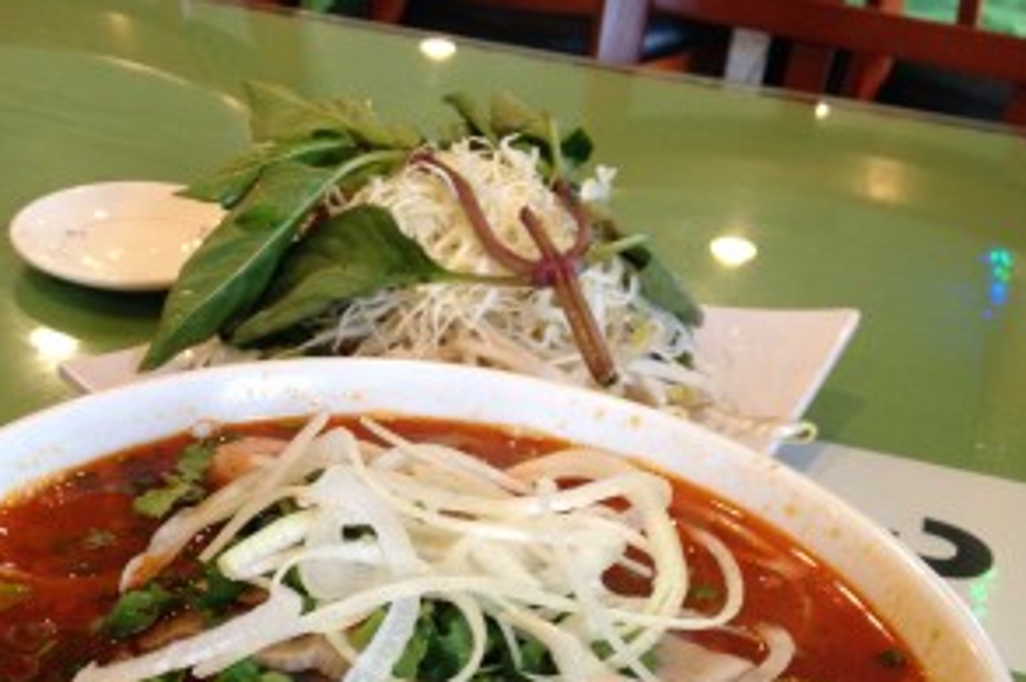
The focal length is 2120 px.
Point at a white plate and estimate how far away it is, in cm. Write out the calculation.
Location: (726, 351)
Edge pixels: (61, 365), (845, 344)
Apparent size = √((845 - 61)² + (365 - 344)²) = 784 px
Actual size ≈ 22.2 cm
Distance from the camera = focal length · actual size / apparent size = 2120 · 22.2 / 784 = 60.0 cm
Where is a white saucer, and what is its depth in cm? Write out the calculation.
Location: (113, 232)
Edge pixels: (12, 239), (218, 222)
Apparent size = √((218 - 12)² + (239 - 222)²) = 207 px
Actual size ≈ 6.6 cm
Distance from the camera = focal length · actual size / apparent size = 2120 · 6.6 / 207 = 67.6 cm
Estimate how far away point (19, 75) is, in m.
0.83
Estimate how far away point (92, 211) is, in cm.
69.2
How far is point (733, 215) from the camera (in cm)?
72.9
